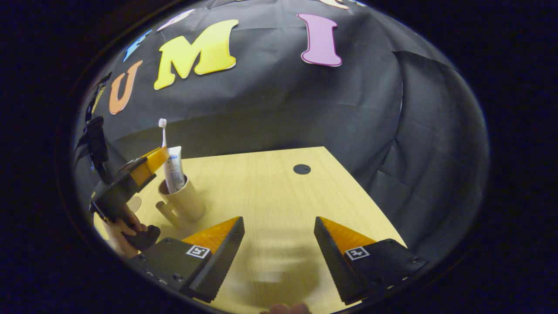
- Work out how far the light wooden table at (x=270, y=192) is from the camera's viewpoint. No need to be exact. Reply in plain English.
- It's about 36 centimetres away.
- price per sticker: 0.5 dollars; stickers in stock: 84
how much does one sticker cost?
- one sticker costs 0.5 dollars.
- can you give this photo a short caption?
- a gripper's-eye view of a wooden table in front of a black cloth with colourful letters.
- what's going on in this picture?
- a fisheye camera looks past two black and orange gripper fingers at a light wooden table, where a cup holds a toothbrush and a tube, with a dark cloth and bright letters behind.
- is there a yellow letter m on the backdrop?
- yes, there's a big yellow m on the dark cloth.
